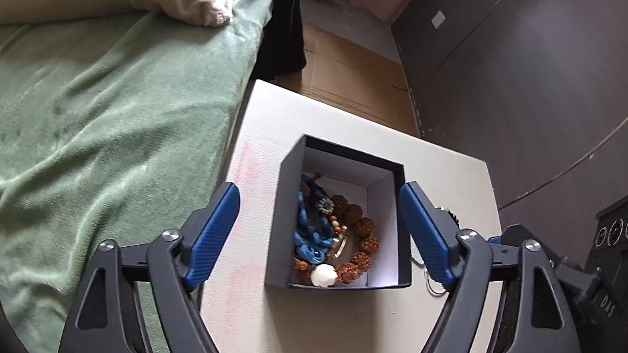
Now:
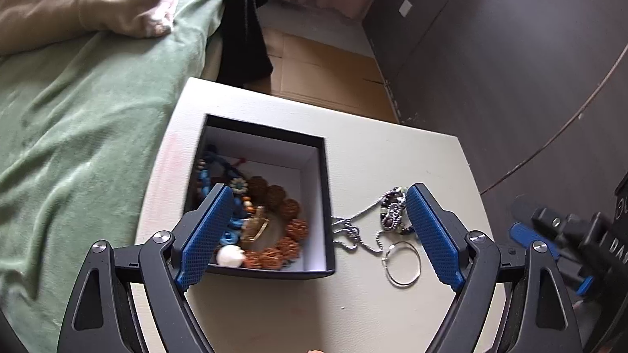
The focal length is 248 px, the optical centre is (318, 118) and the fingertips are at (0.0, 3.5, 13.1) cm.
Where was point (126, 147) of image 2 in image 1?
[190, 152]
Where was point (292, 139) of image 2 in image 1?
[373, 163]
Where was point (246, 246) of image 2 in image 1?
[331, 262]
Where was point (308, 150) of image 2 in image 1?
[384, 173]
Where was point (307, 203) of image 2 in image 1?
[377, 220]
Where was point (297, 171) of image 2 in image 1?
[364, 188]
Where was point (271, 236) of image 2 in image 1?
[346, 252]
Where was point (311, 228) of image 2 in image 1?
[382, 245]
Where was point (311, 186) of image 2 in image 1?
[383, 206]
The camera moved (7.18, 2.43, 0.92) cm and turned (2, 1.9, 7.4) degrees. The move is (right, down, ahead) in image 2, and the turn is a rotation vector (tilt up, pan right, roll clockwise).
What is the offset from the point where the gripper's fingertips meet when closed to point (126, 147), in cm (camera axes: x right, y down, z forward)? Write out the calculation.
Same point in image 1: (190, 152)
Lens distortion: too large to triangulate
Estimated depth ≈ 18.9 cm
Right of the camera ≈ -19.1 cm
Down from the camera ≈ 2.9 cm
Offset = (right, down, depth) − fingertips = (-19.1, 2.9, 18.9) − (0.0, 3.5, 13.1) = (-19.1, -0.6, 5.8) cm
Would closing now pinch that exact spot? no
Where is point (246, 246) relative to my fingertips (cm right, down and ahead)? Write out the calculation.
Same point in image 1: (331, 262)
Lens distortion: too large to triangulate
Estimated depth ≈ 16.3 cm
Right of the camera ≈ -5.4 cm
Down from the camera ≈ 9.6 cm
Offset = (right, down, depth) − fingertips = (-5.4, 9.6, 16.3) − (0.0, 3.5, 13.1) = (-5.4, 6.1, 3.2) cm
Would closing now pinch that exact spot? no
